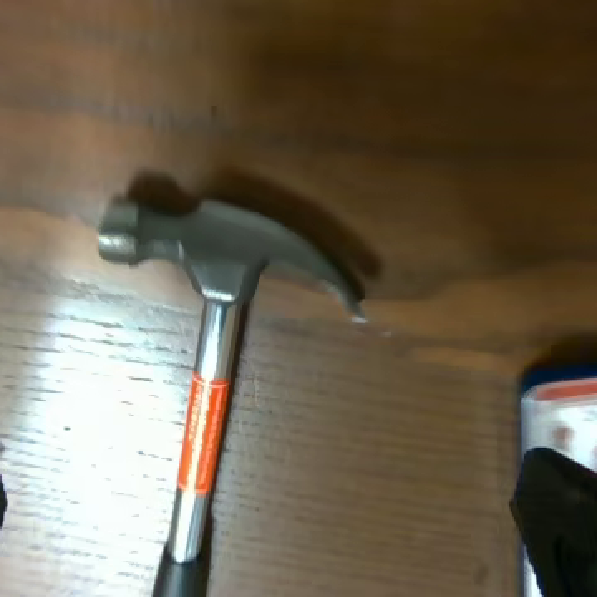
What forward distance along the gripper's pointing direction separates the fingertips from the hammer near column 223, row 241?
5.0 cm
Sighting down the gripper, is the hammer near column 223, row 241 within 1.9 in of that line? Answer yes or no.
Yes
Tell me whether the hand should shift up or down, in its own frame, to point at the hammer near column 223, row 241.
Up
